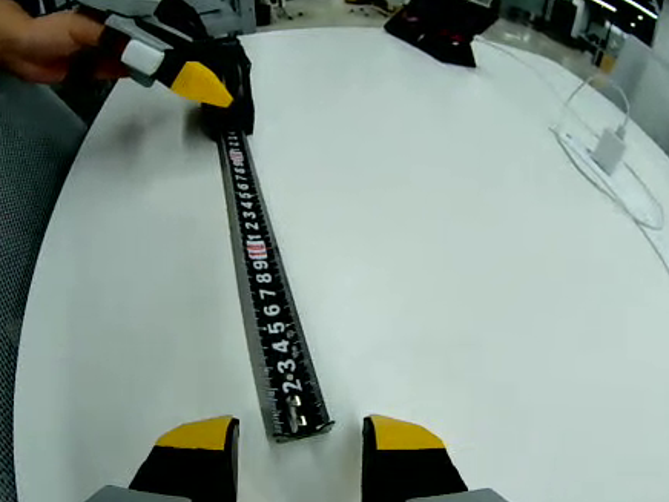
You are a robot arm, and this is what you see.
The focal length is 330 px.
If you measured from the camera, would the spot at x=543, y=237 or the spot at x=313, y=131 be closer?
the spot at x=543, y=237
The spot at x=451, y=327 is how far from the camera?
16.7 cm
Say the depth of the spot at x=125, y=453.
11.2 cm
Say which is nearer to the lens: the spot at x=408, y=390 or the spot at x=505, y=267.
the spot at x=408, y=390
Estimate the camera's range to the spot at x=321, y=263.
18.7 cm
